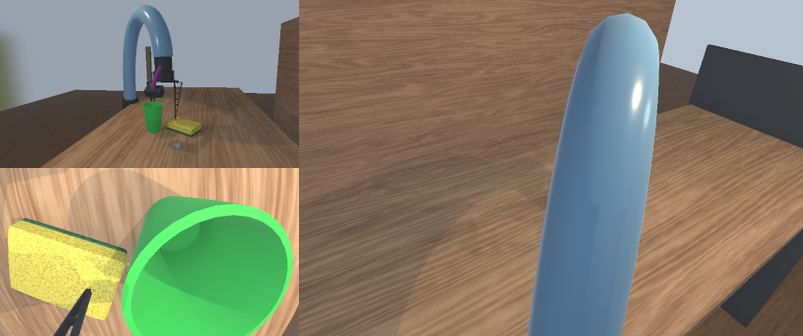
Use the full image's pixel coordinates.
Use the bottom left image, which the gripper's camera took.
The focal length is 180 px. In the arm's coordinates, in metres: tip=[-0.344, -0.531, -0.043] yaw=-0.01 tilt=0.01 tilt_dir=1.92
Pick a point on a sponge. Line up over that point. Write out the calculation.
Sponge: pixel (63, 266)
Spot straight below the gripper: (139, 268)
Error right in the image ≈ -0.055 m
Error up in the image ≈ 0.017 m
Image right, in the arm's axes = (cos(yaw), sin(yaw)) = (cos(-0.01), sin(-0.01)) = (1.000, -0.010)
Image up, in the arm's axes = (-sin(yaw), cos(yaw)) = (0.010, 1.000)
Move = error right × image right + error up × image up = -0.055 × (1.000, -0.010) + 0.017 × (0.010, 1.000) = (-0.055, 0.018) m
Target = tip + move = (-0.344, -0.531) + (-0.055, 0.018) = (-0.399, -0.513) m
Distance to move = √((-0.055)² + 0.018²) = 0.058 m
Already lined up (within 0.02 m)? 0.058 ≥ 0.02, so no
